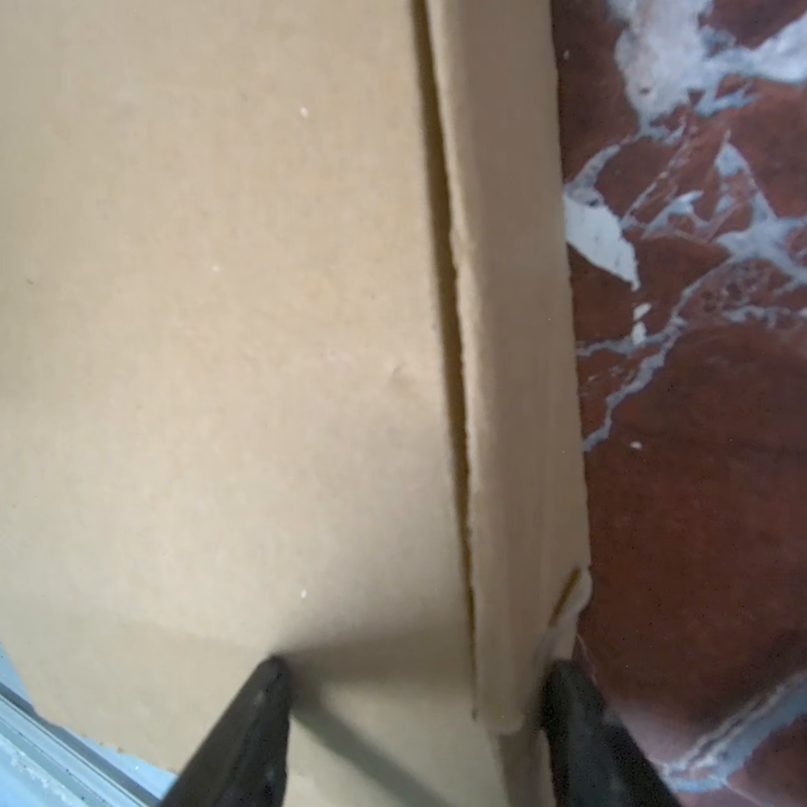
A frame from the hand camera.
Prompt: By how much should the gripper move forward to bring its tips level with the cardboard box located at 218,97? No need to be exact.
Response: Around 3cm forward.

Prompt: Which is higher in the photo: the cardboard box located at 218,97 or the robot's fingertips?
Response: The cardboard box located at 218,97 is higher in the photo.

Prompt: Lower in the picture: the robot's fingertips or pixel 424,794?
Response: Pixel 424,794 is lower in the picture.

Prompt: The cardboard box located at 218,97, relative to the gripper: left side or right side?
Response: Hmm, left.

